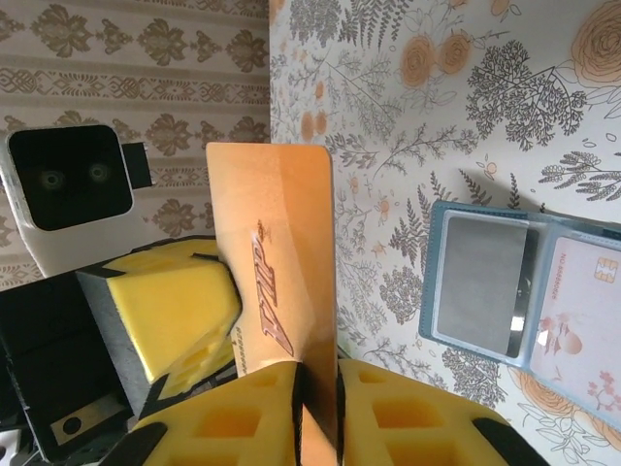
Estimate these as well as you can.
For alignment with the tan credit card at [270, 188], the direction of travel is left.
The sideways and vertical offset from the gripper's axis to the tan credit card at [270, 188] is 0.011 meters left and 0.043 meters up.
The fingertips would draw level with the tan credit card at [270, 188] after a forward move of 0.015 meters.
